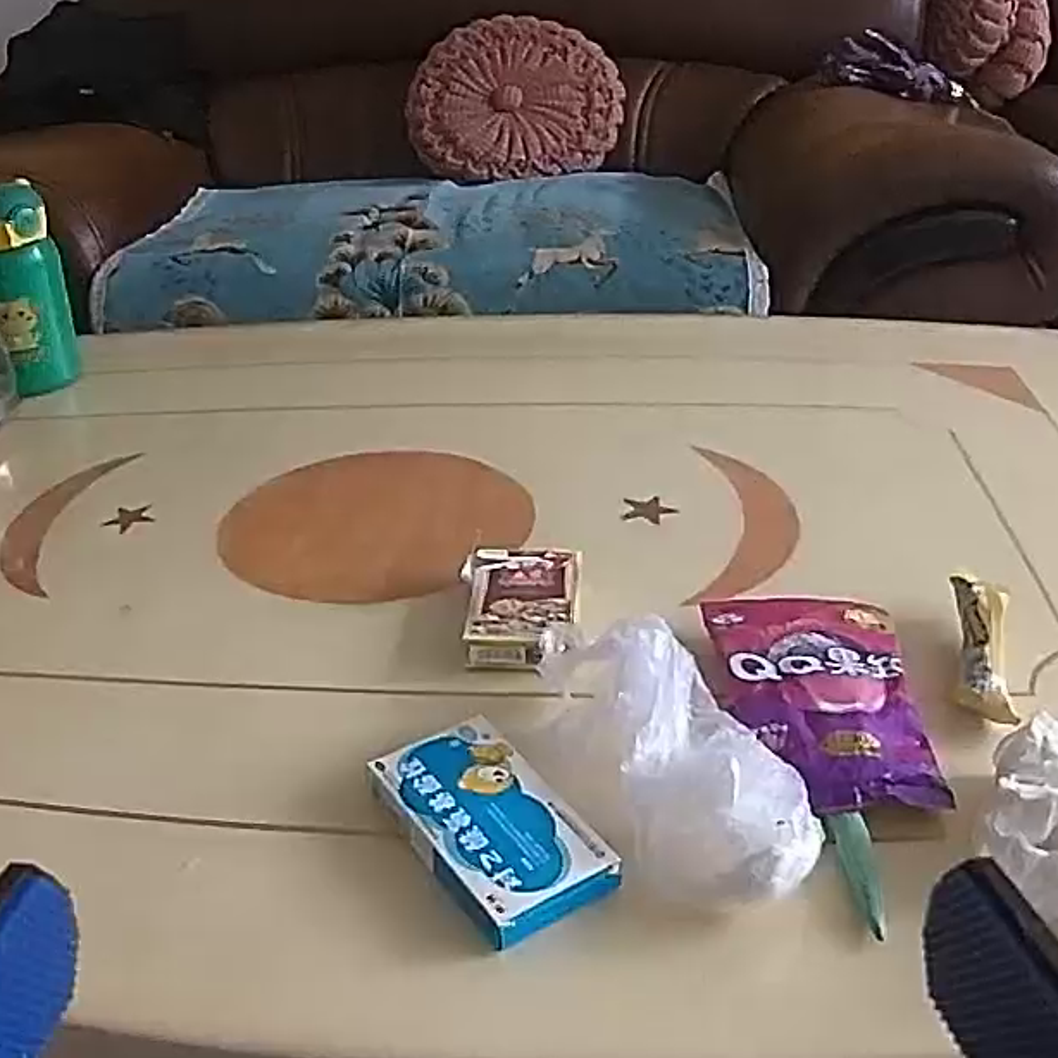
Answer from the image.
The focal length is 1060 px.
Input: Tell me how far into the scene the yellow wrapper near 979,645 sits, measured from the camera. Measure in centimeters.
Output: 51.1
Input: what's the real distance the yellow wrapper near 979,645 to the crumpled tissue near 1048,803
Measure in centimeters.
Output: 14.0
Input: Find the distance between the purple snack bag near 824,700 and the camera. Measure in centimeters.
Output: 48.6
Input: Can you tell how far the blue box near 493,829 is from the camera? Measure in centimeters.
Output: 43.5
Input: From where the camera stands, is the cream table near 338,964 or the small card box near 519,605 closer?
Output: cream table
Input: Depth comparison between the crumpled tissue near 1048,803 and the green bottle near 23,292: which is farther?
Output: green bottle
